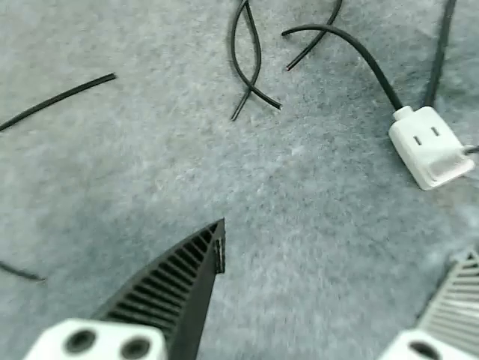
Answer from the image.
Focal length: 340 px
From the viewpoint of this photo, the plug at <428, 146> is 22 centimetres away.
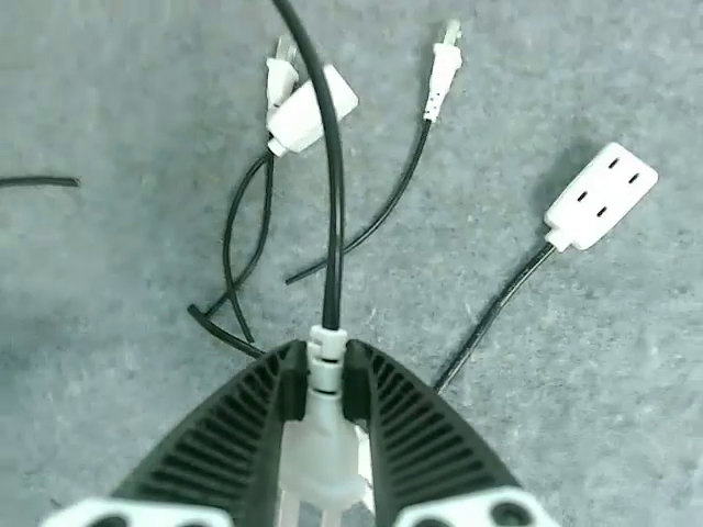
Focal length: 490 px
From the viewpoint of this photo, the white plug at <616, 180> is 24 centimetres away.
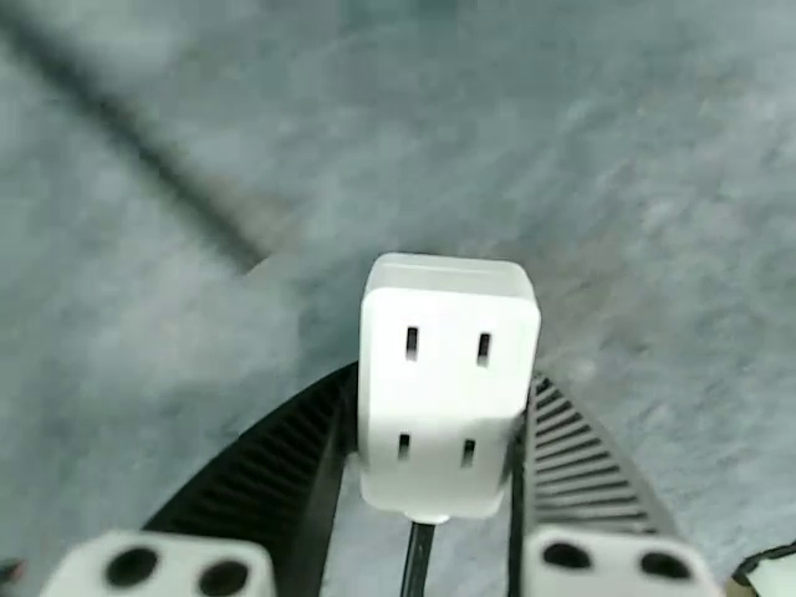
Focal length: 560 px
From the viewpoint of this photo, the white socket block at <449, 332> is 10 centimetres away.
